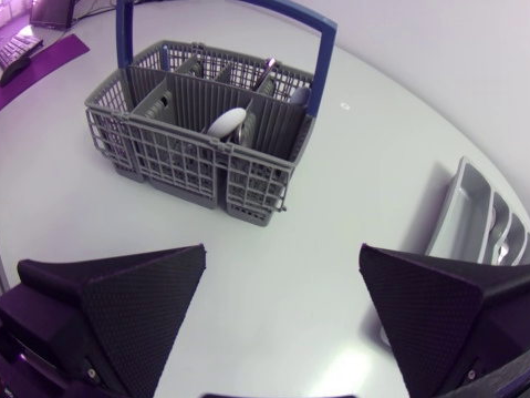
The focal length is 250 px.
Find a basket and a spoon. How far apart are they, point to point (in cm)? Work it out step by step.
Basket: pixel (201, 122), depth ≈ 27.2 cm
Spoon: pixel (229, 120), depth ≈ 18.6 cm
Offset across the image ≈ 5.8 cm
Depth offset = 27.2 − 18.6 = 8.6 cm
Distance = √(offset across the image² + depth offset²) = √(5.8² + 8.6²) = 10.4 cm
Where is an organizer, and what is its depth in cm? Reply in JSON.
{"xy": [484, 216], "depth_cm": 31.9}
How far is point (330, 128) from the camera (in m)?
0.41
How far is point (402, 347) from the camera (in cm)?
6.1
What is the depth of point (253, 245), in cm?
26.8
